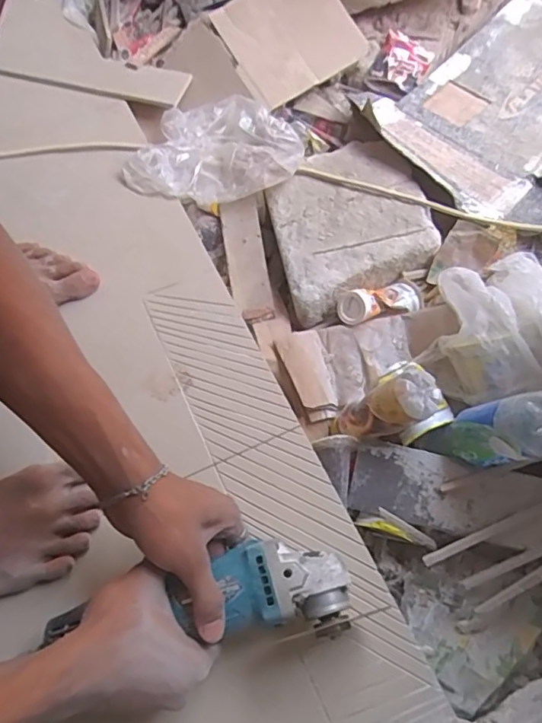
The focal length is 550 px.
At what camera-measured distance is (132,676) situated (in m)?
0.38

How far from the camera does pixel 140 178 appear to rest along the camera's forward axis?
75.3 centimetres

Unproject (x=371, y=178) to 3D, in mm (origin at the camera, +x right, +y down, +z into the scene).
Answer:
(138, -250, 747)

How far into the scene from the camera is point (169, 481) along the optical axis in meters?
0.43

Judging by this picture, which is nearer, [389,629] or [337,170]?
[389,629]

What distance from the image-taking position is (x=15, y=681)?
1.157ft

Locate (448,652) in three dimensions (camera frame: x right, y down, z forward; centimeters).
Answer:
(17.6, 28.8, 54.0)

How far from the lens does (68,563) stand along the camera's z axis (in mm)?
515

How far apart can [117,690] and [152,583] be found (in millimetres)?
72

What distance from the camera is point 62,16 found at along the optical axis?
0.94 meters

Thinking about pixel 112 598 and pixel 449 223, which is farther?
pixel 449 223

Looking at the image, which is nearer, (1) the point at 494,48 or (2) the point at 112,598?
(2) the point at 112,598

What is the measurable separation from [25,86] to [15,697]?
34.24 inches

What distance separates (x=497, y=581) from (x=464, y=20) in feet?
2.91

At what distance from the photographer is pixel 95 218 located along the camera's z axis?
0.76 metres

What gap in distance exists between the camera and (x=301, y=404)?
63.2cm

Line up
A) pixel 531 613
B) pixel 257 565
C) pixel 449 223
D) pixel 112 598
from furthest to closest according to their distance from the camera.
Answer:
pixel 449 223 → pixel 531 613 → pixel 257 565 → pixel 112 598

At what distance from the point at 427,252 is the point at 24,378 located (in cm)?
50.7

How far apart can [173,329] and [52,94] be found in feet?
1.64

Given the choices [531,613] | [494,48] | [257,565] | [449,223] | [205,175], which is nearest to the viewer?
[257,565]

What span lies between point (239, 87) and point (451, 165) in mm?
348

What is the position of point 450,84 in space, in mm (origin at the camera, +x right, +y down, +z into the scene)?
(286, -442, 871)

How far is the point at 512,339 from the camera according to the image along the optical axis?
565 mm
